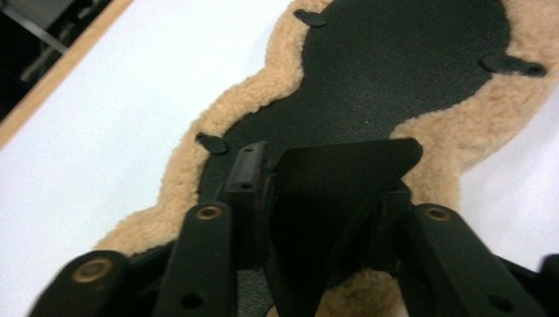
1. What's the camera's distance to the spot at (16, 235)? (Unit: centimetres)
21.6
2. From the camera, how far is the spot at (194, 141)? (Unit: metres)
0.141
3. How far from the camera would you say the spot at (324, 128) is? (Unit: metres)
0.113
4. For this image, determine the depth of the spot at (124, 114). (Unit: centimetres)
22.7
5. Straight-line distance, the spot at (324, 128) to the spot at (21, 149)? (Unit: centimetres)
29.3
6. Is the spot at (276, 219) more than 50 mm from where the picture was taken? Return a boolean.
true
